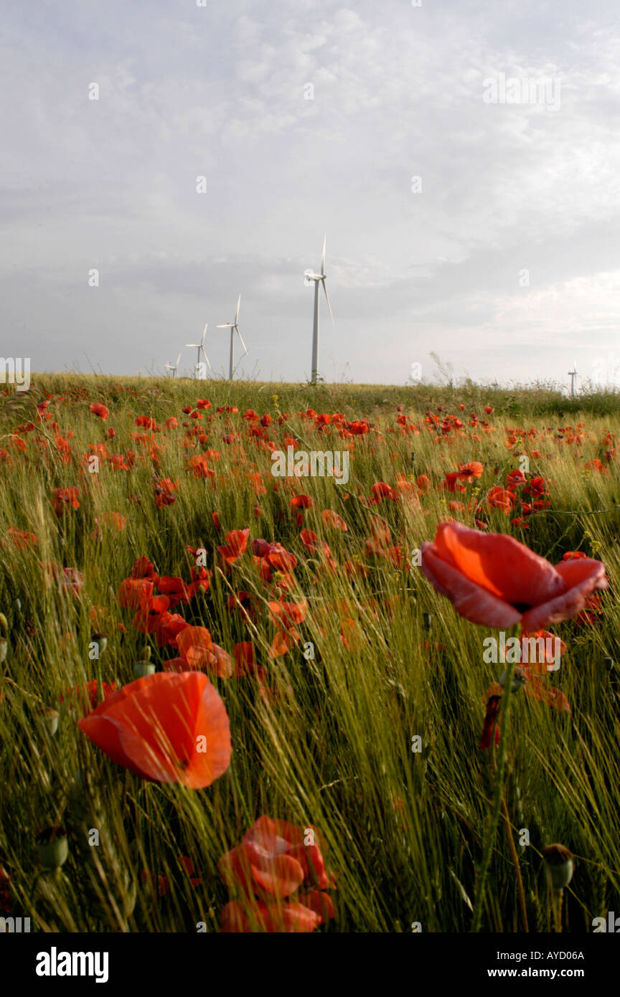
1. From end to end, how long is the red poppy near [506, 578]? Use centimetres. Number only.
7.9
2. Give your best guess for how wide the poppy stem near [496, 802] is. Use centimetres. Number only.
0.3
